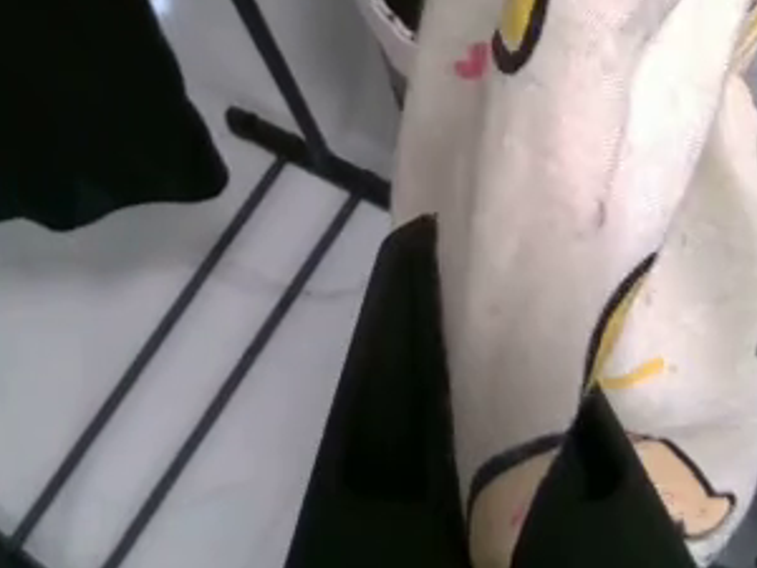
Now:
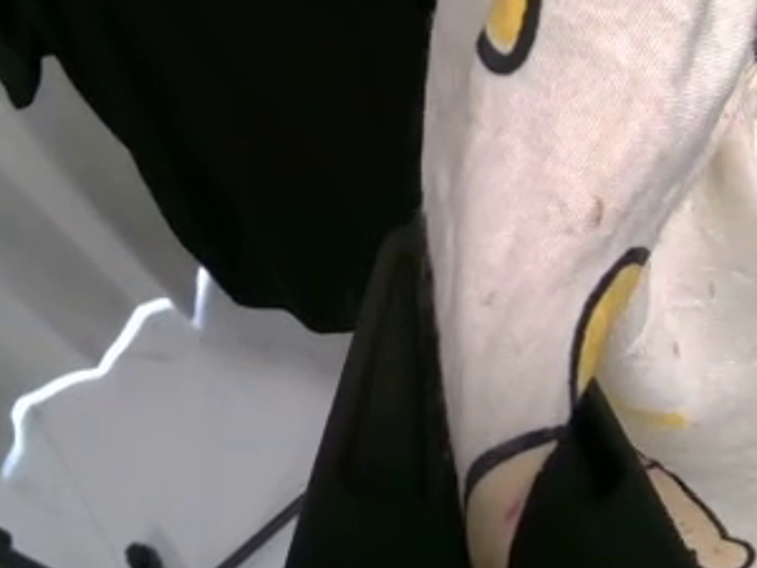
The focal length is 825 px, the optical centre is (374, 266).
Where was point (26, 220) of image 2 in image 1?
out of view
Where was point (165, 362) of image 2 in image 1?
out of view
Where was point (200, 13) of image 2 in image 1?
out of view
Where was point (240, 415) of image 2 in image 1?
[24, 344]
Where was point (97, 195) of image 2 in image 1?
out of view
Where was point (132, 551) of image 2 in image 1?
out of view
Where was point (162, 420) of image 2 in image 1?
out of view
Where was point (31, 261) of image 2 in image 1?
out of view
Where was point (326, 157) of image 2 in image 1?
out of view
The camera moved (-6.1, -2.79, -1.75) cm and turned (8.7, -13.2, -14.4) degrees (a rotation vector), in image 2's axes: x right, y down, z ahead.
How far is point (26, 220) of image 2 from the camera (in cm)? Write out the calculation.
Match in image 1: out of view, so can't triangulate
Depth ≈ 136.1 cm
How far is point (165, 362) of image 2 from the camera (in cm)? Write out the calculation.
Match in image 1: out of view, so can't triangulate
Depth ≈ 144.9 cm
